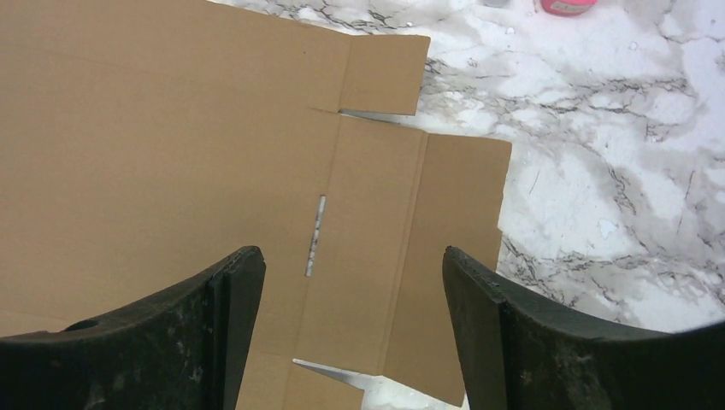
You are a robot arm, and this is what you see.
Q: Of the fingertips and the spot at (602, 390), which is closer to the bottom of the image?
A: The spot at (602, 390).
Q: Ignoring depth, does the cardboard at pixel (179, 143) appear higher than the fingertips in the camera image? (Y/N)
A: Y.
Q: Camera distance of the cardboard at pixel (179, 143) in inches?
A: 10.5
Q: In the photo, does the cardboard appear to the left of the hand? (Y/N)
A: Y.
